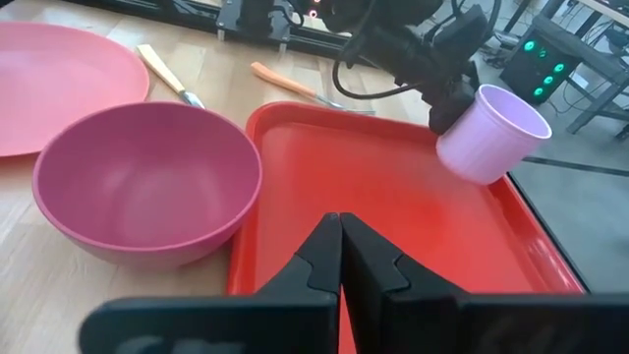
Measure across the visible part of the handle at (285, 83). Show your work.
Real span ≈ 11.1 cm
Endpoints: (250, 65), (314, 98)
Span in the image = √((314 − 250)² + (98 − 65)²) = 72 px
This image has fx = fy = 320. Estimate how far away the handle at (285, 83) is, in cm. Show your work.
Depth = focal length × real span ÷ span in the image = 320 × 11.1 ÷ 72 = 49.3 cm
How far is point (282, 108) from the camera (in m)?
0.42
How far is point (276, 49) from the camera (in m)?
0.57
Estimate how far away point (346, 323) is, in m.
0.27
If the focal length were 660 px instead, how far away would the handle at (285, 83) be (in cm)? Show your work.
Depth = focal length × real span ÷ span in the image = 660 × 11.1 ÷ 72 = 101.8 cm
